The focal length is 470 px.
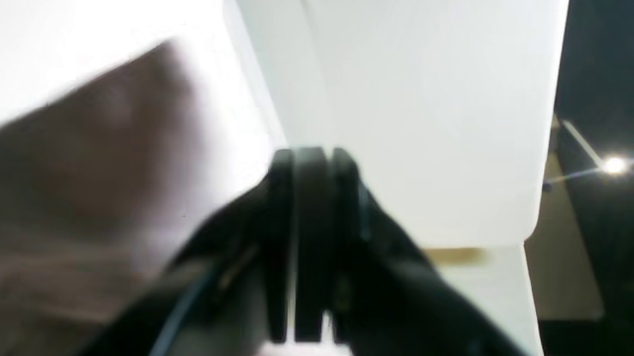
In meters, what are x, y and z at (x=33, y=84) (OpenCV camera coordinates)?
(-0.204, -0.067, 0.332)

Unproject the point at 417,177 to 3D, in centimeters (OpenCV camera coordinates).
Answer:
(19.2, 0.0, 90.0)

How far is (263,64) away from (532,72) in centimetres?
41.6

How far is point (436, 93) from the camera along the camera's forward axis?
0.765 meters

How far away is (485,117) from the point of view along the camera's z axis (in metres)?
0.784

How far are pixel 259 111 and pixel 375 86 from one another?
7.64 inches

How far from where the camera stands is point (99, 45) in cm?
40.5

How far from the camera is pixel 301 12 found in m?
0.701

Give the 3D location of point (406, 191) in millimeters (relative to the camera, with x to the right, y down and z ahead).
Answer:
(177, 29, 934)

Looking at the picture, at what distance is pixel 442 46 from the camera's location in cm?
70.7

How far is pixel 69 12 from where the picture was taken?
37.4cm

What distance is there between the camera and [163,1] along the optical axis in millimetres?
513

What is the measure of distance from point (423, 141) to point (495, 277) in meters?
0.481

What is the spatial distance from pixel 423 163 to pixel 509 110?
0.576ft

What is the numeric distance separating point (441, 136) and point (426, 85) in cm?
11.0

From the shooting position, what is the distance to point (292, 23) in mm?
716

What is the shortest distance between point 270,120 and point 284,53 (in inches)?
4.52

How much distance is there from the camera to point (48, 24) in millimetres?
352
